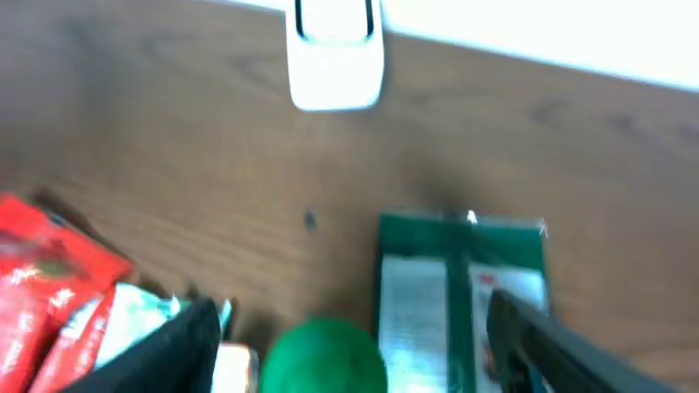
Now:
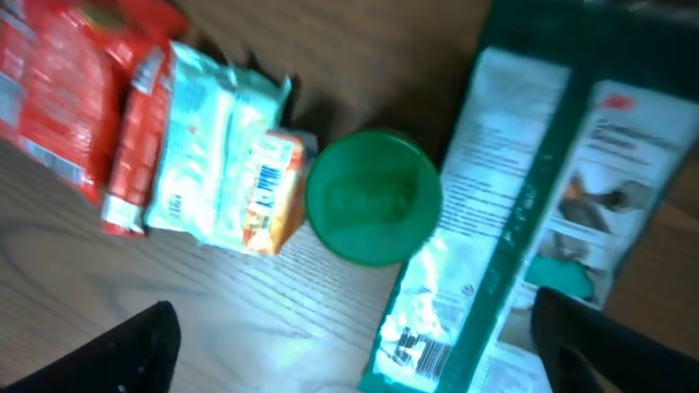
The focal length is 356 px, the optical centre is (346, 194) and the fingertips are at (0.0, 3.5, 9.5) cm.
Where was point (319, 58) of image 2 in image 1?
[254, 281]
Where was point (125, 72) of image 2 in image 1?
[58, 318]
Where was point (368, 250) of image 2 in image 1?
out of view
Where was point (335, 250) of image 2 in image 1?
out of view
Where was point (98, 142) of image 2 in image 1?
out of view
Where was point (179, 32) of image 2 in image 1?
[124, 274]
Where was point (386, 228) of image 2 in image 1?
out of view
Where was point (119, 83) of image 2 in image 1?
[49, 330]
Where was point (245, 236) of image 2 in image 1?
out of view
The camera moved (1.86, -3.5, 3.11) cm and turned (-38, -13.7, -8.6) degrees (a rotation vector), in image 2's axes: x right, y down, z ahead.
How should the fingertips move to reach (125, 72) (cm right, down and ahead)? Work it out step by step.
Same point in image 1: (58, 318)
Lens distortion: small
With the camera's turn undone = (58, 318) rotated by (38, 13.7, 8.6) degrees = (176, 38)
Parallax in x = 176 − 125 = 51 px
Pixels from centre = 176 − 346 = -170 px
Depth = (focal length × move right − pixels from centre × move ahead) / parallax = (356 × 1.86 − (-170) × 3.11) / 51 = (662.16 − (-528.7)) / 51 = 1190.86 / 51 = 23.4 cm
Right of the camera ≈ -14.8 cm
Down from the camera ≈ -8.1 cm
From the fingertips = (right, down, depth) − fingertips = (-14.8, -8.1, 23.4) − (0.0, 3.5, 9.5) = (-14.8, -11.6, 13.9) cm
Would the fingertips close on that exact spot? no
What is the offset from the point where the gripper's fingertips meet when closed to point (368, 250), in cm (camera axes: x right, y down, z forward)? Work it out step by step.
Same point in image 1: out of view, so can't triangulate
Depth by eye ≈ 17.4 cm
Right of the camera = (x − centre x) × depth / focal length = (368 − 346) × 17.4 / 356 = 1.1 cm
Down from the camera = (y − centre y) × depth / focal length = (250 − 194) × 17.4 / 356 = 2.7 cm
From the fingertips = (right, down, depth) − fingertips = (1.1, 2.7, 17.4) − (0.0, 3.5, 9.5) = (1.1, -0.8, 7.9) cm
Would the fingertips close on that exact spot? no
